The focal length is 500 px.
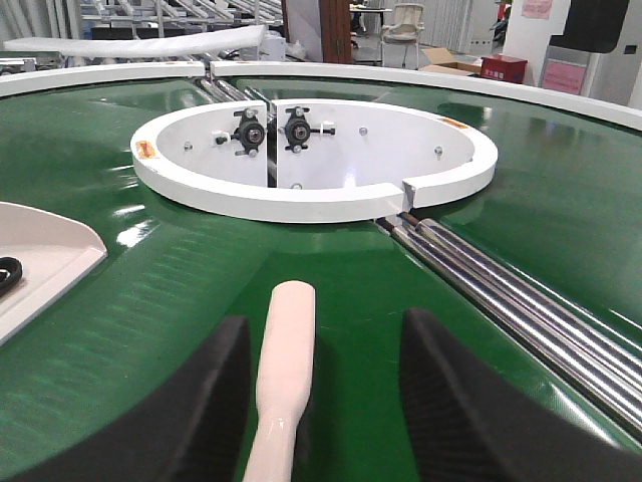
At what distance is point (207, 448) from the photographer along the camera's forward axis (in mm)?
90

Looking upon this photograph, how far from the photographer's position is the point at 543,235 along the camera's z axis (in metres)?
0.678

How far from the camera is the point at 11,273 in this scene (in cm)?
49.9

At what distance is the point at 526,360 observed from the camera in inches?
17.63

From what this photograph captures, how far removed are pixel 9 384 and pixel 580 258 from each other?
2.026 ft

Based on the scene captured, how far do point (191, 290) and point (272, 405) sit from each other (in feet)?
0.773

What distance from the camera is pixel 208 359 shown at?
0.321 ft

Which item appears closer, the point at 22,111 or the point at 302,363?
the point at 302,363

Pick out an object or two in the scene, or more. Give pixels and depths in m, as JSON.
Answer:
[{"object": "broom", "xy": [283, 363], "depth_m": 0.349}]

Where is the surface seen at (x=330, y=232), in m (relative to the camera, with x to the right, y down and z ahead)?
(0.010, 0.010, 0.649)

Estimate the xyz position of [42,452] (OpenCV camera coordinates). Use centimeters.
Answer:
(-19.2, 15.6, 34.2)

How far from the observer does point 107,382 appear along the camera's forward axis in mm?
401

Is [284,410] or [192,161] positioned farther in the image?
[192,161]

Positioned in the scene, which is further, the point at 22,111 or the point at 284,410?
the point at 22,111

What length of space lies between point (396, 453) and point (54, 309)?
13.50 inches

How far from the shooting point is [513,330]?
19.23 inches

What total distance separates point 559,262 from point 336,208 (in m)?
0.282

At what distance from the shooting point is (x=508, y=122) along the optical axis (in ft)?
4.077
